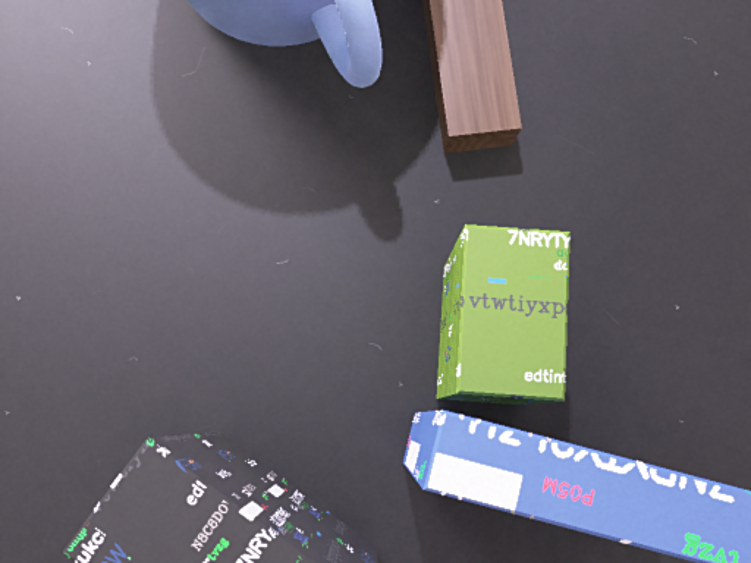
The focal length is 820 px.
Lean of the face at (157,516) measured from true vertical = 90°
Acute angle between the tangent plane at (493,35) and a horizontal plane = 0°
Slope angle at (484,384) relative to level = 1°
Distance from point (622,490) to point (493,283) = 7.0 cm
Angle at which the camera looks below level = 81°
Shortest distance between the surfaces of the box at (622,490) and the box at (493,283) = 0.7 cm
